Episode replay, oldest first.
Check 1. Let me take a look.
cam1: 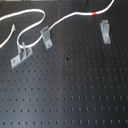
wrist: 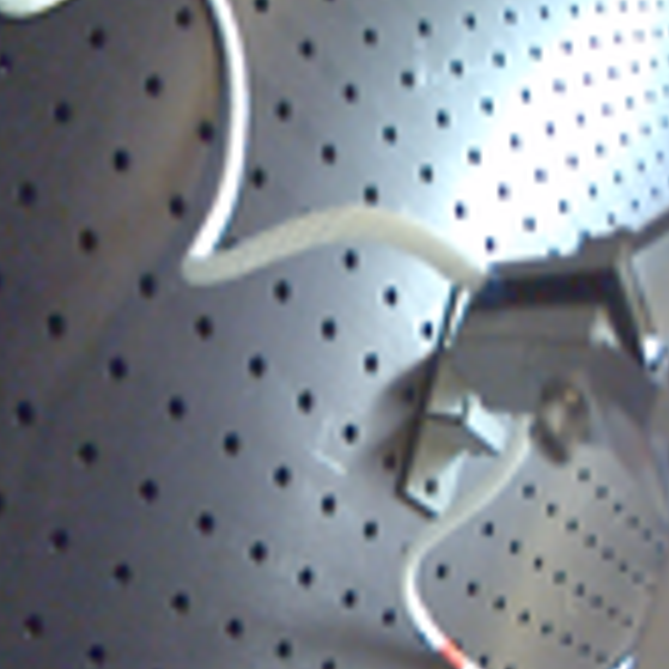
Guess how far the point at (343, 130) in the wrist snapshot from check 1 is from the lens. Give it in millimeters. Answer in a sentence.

That's 269 millimeters.

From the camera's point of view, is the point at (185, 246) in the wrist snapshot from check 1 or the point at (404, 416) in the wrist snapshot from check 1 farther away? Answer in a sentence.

That would be the point at (404, 416) in the wrist snapshot from check 1.

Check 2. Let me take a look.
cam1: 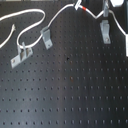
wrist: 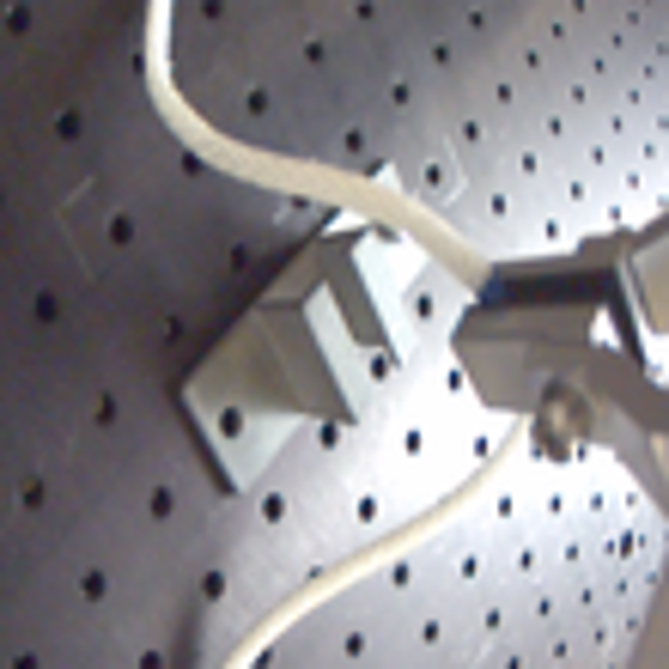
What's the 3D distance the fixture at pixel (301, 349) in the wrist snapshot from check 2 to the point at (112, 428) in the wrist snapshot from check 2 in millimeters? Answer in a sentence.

It comes to 52 millimeters.

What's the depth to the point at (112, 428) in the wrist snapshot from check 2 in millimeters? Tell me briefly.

About 157 millimeters.

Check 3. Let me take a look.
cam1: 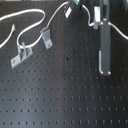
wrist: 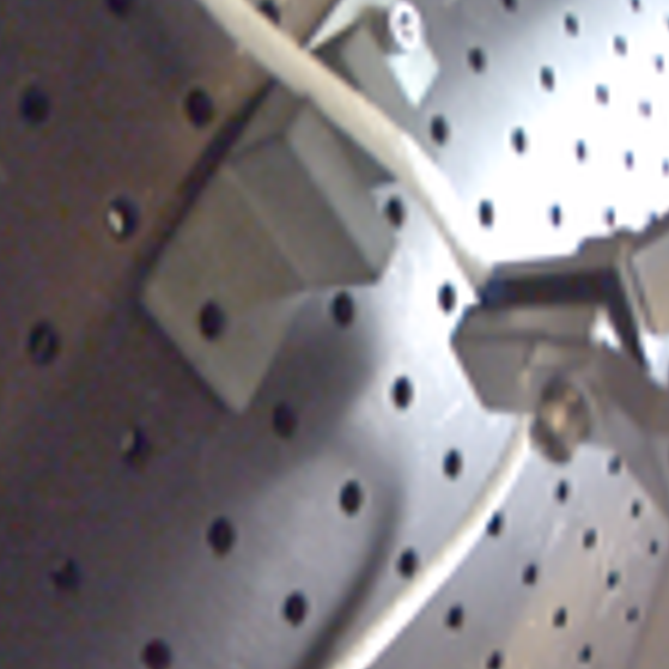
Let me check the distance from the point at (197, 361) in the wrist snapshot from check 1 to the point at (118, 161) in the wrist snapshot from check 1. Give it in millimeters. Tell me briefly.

Roughly 65 millimeters in a straight line.

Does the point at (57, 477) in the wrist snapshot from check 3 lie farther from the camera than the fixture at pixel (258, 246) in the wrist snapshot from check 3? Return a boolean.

false

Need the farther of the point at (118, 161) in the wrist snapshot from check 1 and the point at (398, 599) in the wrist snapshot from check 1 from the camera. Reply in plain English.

Probably the point at (398, 599) in the wrist snapshot from check 1.

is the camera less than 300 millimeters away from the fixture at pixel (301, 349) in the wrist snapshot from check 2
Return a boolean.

true

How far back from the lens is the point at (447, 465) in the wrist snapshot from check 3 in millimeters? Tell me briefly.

Maybe 184 millimeters.

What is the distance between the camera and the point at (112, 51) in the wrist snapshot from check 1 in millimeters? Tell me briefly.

Estimated at 212 millimeters.

